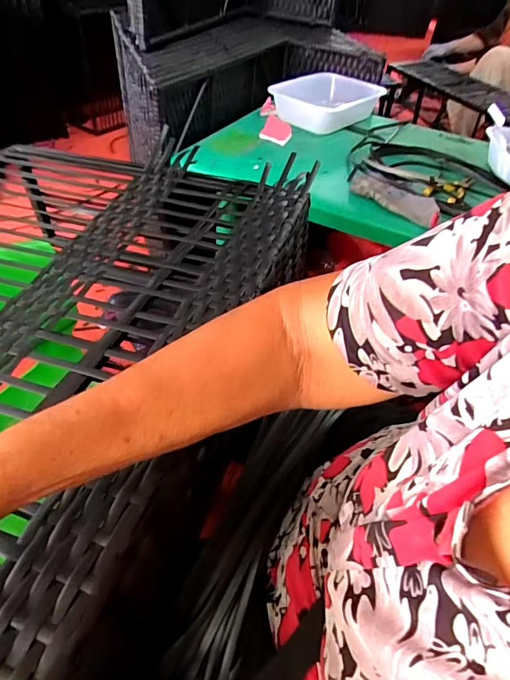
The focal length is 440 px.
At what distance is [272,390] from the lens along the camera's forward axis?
0.982 feet

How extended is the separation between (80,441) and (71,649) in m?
0.12

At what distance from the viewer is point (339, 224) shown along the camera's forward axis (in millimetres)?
821

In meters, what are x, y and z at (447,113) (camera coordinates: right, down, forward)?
(0.934, -1.099, 2.113)

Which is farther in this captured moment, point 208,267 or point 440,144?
point 440,144

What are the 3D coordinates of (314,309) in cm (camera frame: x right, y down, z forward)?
(3.9, -2.0, 29.0)

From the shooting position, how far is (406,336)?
245 mm

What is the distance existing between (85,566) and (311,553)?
0.621 ft

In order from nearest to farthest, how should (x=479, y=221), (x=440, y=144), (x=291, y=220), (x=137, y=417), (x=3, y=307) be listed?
(x=479, y=221) < (x=137, y=417) < (x=3, y=307) < (x=291, y=220) < (x=440, y=144)

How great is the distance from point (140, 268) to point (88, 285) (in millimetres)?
58

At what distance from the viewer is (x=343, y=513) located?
33.4cm

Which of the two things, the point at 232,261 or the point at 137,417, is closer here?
the point at 137,417

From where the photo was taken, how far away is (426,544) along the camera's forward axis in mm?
221

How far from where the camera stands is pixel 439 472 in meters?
0.23

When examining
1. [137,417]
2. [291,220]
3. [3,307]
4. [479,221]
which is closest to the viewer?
[479,221]

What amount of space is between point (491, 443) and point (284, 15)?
154.7 centimetres

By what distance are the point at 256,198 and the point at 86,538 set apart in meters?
0.46

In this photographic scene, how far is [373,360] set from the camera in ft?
0.88

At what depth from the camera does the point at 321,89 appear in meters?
1.20

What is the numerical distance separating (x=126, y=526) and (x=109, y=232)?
0.37 m

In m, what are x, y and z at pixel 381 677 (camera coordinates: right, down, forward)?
(0.063, 0.168, 0.217)

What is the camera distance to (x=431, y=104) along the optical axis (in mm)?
2465
